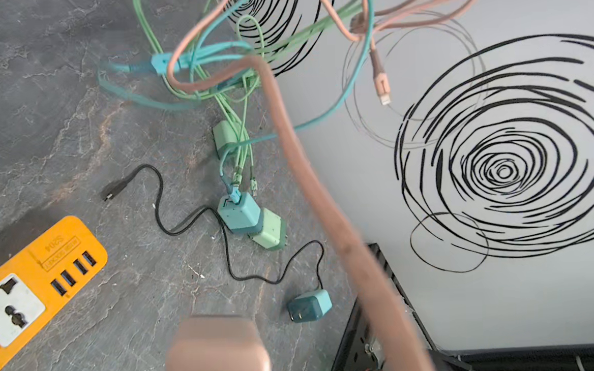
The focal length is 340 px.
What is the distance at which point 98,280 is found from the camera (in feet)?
0.879

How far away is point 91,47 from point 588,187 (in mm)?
684

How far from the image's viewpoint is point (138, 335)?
281mm

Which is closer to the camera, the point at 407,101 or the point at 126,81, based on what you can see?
the point at 126,81

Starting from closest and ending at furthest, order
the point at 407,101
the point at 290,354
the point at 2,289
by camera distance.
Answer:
the point at 2,289
the point at 290,354
the point at 407,101

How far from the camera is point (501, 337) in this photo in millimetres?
733

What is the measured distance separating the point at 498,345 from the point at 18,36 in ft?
2.925

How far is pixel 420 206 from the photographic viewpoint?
677 millimetres

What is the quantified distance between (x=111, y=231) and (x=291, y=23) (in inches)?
18.68

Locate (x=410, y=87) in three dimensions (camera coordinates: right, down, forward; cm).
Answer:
(16.7, -14.2, 60.4)

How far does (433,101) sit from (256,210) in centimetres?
34.7

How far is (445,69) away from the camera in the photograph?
0.581 meters

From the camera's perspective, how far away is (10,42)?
27.2 cm

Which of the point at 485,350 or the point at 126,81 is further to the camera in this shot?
the point at 485,350

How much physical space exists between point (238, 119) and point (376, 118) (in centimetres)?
25.5

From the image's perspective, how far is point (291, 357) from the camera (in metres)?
0.436

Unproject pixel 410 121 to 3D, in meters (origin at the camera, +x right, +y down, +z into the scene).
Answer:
(0.174, -0.096, 0.624)

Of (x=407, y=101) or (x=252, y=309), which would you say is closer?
(x=252, y=309)

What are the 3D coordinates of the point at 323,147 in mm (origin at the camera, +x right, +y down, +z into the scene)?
(43, -66, 694)

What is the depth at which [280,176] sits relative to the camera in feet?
1.815

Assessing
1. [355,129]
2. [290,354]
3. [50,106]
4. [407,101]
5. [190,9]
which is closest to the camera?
[50,106]

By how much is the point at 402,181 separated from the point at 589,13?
0.290 meters

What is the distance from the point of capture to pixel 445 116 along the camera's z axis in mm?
606
